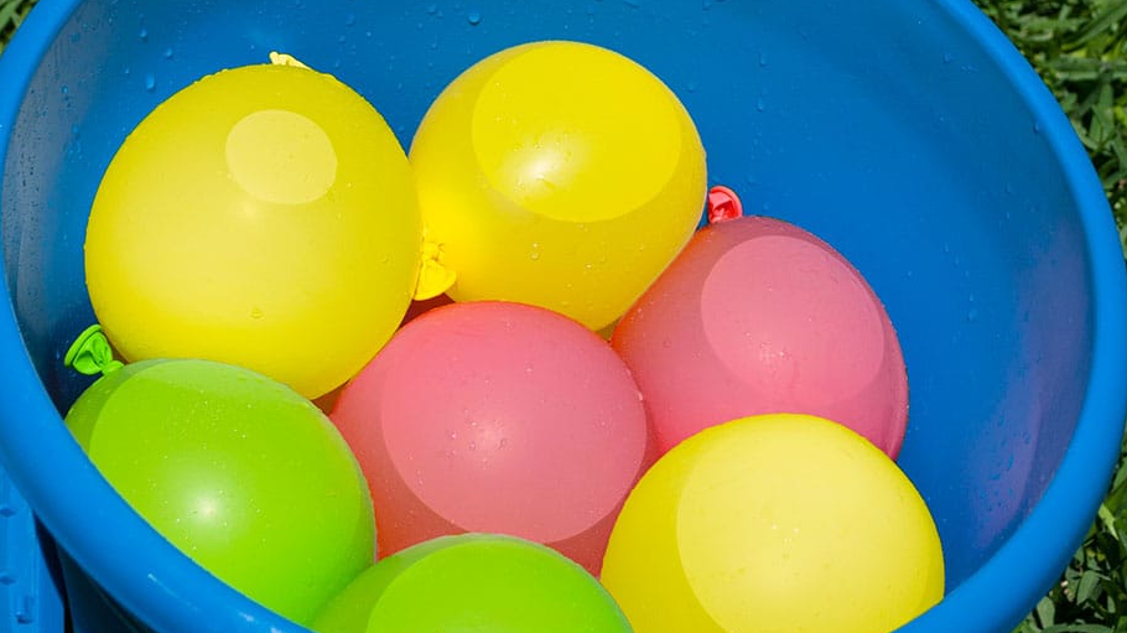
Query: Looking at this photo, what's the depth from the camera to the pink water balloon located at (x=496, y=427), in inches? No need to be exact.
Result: 19 inches.
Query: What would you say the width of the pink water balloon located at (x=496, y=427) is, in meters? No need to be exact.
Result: 0.07 meters.
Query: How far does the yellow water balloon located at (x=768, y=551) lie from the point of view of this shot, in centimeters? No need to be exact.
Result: 46 centimeters.
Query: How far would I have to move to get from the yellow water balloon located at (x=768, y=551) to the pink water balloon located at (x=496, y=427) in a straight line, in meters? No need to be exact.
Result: 0.07 meters.
